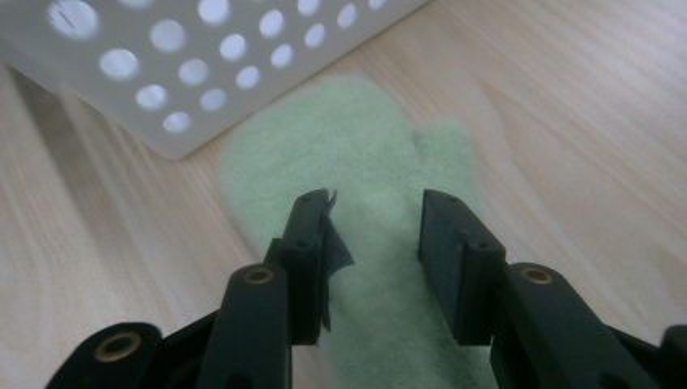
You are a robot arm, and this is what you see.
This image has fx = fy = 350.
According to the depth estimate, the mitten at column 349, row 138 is 13.1 centimeters from the camera.
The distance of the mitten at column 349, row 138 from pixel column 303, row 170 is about 2.1 centimeters.
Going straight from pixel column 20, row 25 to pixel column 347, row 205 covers 9.0 centimeters.
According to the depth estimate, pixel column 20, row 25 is 7.4 centimeters from the camera.
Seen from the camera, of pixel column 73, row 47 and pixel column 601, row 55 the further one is pixel column 601, row 55.
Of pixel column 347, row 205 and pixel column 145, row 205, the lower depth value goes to pixel column 347, row 205.
